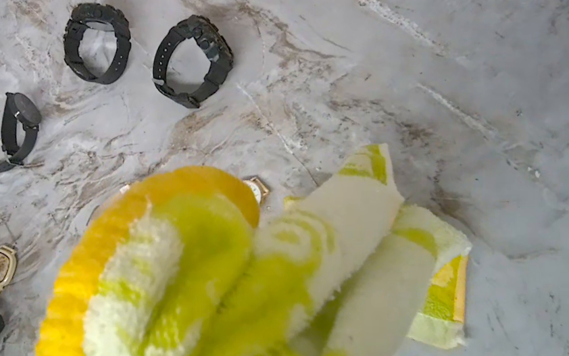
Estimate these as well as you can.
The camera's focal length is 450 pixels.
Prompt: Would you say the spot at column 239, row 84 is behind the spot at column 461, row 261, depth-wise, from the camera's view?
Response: yep

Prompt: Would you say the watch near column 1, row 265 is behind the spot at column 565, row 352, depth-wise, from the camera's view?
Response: yep

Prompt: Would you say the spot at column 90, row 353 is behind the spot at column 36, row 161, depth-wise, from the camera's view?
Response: nope

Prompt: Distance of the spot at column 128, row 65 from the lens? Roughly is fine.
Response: 468 millimetres

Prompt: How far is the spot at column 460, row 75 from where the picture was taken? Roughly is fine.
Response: 418 millimetres

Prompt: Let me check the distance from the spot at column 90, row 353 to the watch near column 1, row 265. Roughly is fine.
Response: 433 millimetres

